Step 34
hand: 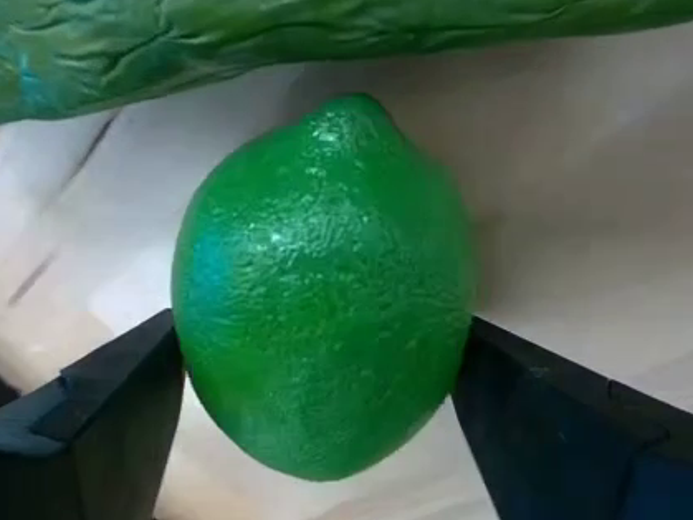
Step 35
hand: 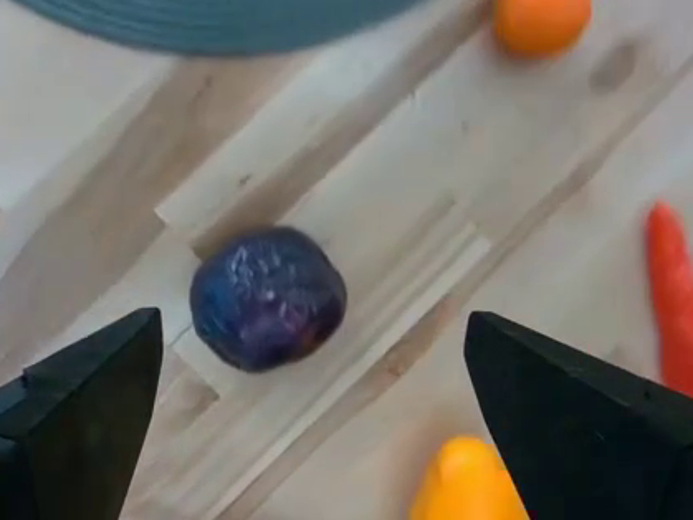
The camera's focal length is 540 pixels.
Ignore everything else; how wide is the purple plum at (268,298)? Approx. 6.1 centimetres.
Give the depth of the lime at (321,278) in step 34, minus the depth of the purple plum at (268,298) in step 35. -13.1 centimetres.
